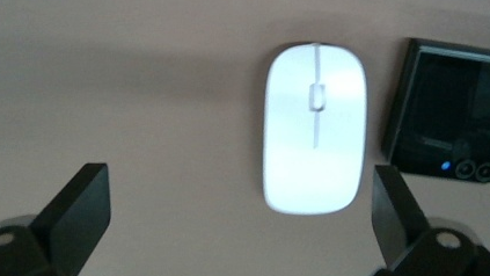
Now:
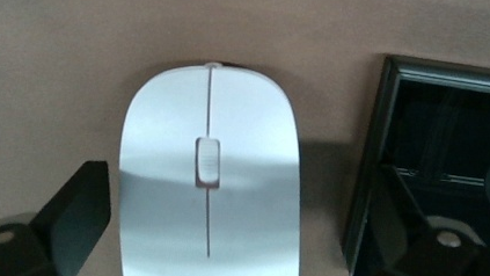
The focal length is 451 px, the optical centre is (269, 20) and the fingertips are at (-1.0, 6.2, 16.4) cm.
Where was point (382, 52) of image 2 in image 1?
[408, 36]
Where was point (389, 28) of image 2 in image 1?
[413, 22]
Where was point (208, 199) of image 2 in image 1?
[317, 117]
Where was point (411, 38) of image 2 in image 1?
[425, 28]
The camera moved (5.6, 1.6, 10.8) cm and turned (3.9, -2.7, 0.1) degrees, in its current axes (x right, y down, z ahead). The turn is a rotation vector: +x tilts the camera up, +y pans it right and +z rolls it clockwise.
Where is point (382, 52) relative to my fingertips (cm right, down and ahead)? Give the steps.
Same point in image 1: (408, 36)
Lens distortion: small
With the camera's turn undone = (408, 36) rotated by (-3.9, 2.7, -0.1) degrees = (432, 67)
Shift in x = 432 - 382 = 50 px
Pixels from centre = 432 - 269 = 163 px
Depth = (focal length * move right - pixels from centre * move ahead) / shift = (451 * 5.6 - 163 * 10.8) / 50 = (2525.6 - 1760.4) / 50 = 765.2 / 50 = 15.3 cm
Right of the camera = (x - centre x) * depth / focal length = (382 - 269) * 15.3 / 451 = 3.8 cm
Down from the camera = (y - centre y) * depth / focal length = (52 - 20) * 15.3 / 451 = 1.1 cm
From the fingertips = (right, down, depth) - fingertips = (3.8, 1.1, 15.3) - (-1.0, 6.2, 16.4) = (4.8, -5.1, -1.1) cm
Would closing now pinch that exact spot? no
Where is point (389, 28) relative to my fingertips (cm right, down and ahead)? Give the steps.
Same point in image 1: (413, 22)
Lens distortion: small
With the camera's turn undone = (413, 22) rotated by (-3.9, 2.7, -0.1) degrees = (437, 53)
Shift in x = 437 - 389 = 48 px
Pixels from centre = 437 - 269 = 168 px
Depth = (focal length * move right - pixels from centre * move ahead) / shift = (451 * 5.6 - 168 * 10.8) / 48 = (2525.6 - 1814.4) / 48 = 711.2 / 48 = 14.8 cm
Right of the camera = (x - centre x) * depth / focal length = (389 - 269) * 14.8 / 451 = 3.9 cm
Down from the camera = (y - centre y) * depth / focal length = (28 - 20) * 14.8 / 451 = 0.3 cm
From the fingertips = (right, down, depth) - fingertips = (3.9, 0.3, 14.8) - (-1.0, 6.2, 16.4) = (4.9, -5.9, -1.6) cm
Would closing now pinch that exact spot? no
